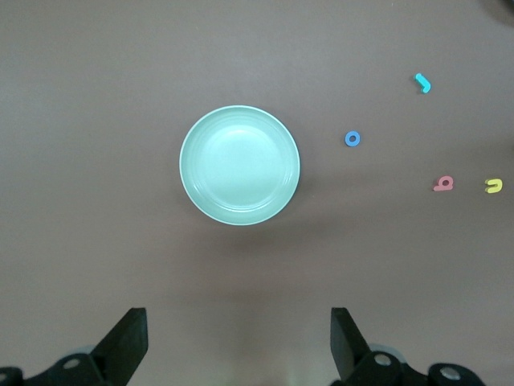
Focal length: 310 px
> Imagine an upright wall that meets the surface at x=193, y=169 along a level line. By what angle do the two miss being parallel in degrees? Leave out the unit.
58
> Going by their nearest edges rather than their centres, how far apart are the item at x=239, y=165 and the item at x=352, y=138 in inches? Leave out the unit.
3
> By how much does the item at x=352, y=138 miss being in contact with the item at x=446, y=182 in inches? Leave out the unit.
6
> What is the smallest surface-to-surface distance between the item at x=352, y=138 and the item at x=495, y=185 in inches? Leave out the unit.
9
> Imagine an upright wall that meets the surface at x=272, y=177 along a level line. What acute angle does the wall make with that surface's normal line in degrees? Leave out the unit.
4
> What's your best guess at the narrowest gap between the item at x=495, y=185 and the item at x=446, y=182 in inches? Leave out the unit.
2
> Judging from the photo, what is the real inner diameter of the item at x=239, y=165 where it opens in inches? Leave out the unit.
7
